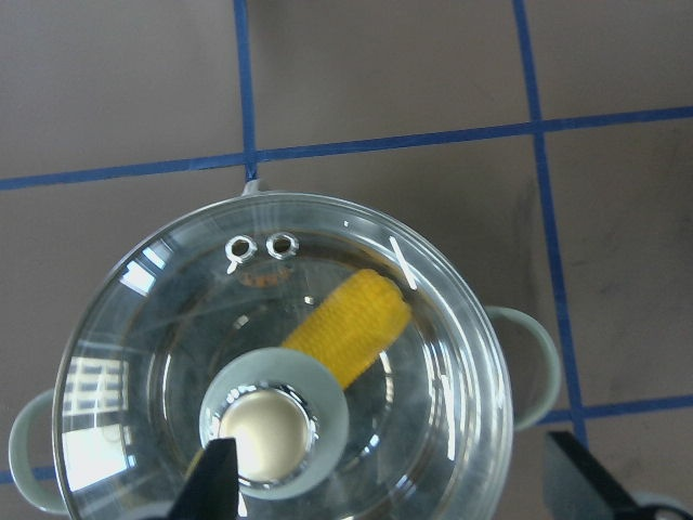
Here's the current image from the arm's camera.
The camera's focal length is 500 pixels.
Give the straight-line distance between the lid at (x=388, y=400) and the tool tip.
About 8.0 inches.

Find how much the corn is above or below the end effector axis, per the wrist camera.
0.4 inches up.

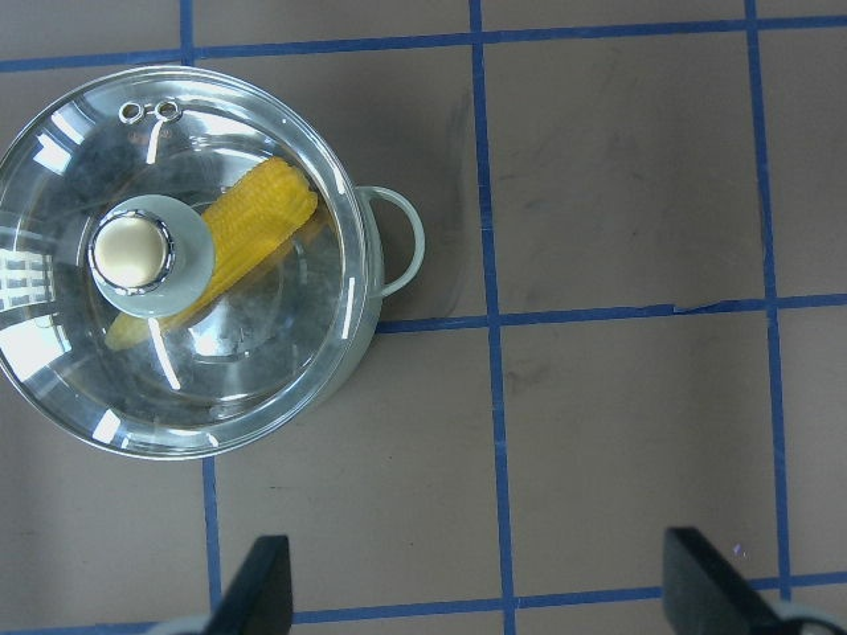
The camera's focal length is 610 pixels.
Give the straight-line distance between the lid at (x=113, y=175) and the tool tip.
About 15.3 inches.

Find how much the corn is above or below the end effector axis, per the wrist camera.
4.4 inches up.

